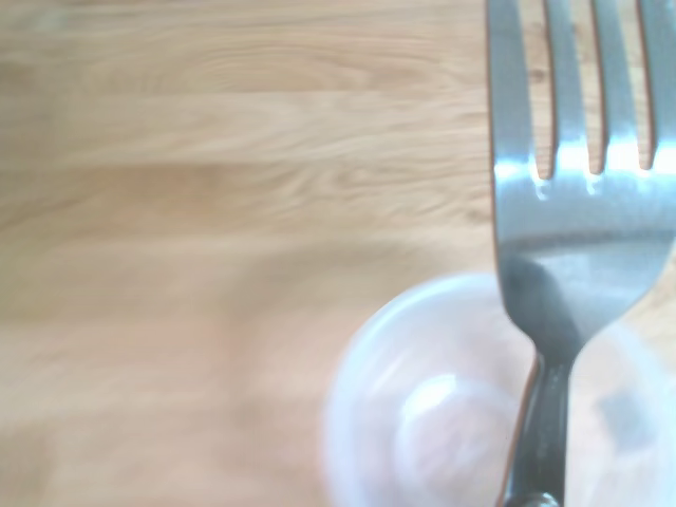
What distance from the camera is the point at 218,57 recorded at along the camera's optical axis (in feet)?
1.515

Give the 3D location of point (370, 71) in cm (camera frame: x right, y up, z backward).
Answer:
(1.7, 13.8, -47.3)

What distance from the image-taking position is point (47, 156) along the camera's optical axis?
1.375 ft

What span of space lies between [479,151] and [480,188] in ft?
0.101

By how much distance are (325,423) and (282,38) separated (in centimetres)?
28.1

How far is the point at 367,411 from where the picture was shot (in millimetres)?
386

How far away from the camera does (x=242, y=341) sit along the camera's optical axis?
385 millimetres

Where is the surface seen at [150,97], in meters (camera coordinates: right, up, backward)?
(-0.137, 0.111, -0.444)

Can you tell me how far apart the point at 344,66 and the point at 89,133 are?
186 millimetres

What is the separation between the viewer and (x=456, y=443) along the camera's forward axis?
1.268 feet

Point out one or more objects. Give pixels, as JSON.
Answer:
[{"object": "clear round plastic bowl", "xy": [486, 412]}, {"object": "fork", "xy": [577, 212]}]

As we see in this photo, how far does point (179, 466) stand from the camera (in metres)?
0.359

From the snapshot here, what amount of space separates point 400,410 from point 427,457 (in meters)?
0.031

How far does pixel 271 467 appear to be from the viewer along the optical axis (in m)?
0.364

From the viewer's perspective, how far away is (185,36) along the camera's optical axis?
0.465 m
